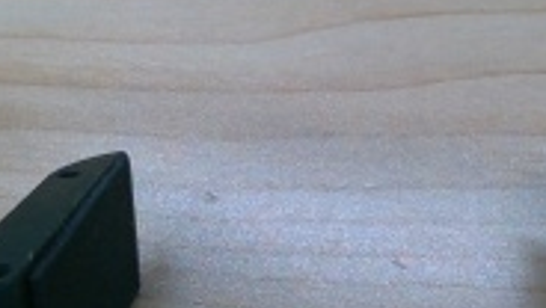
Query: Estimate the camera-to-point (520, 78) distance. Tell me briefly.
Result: Its depth is about 4.7 inches.
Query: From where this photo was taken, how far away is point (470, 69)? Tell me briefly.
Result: It's roughly 4.8 inches from the lens.
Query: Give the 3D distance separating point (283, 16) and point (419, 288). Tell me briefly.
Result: Close to 2.4 inches.
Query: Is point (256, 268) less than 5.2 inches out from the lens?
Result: yes
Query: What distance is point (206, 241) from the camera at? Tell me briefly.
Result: Somewhere near 4.2 inches.
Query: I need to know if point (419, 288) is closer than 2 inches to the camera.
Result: no
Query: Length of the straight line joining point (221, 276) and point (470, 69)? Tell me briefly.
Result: My estimate is 2.4 inches.
